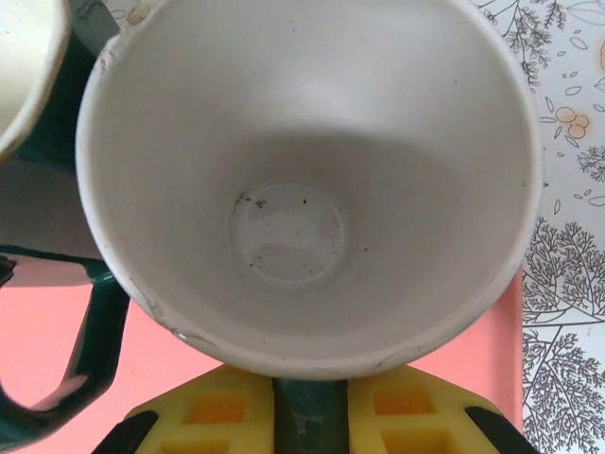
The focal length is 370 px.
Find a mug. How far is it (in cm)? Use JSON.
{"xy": [309, 175], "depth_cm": 13.9}
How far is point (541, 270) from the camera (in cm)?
16.6
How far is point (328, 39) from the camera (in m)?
0.09
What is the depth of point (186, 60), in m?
0.08
